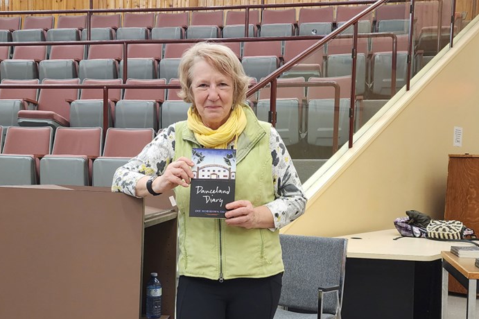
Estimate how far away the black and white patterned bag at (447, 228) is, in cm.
379.3
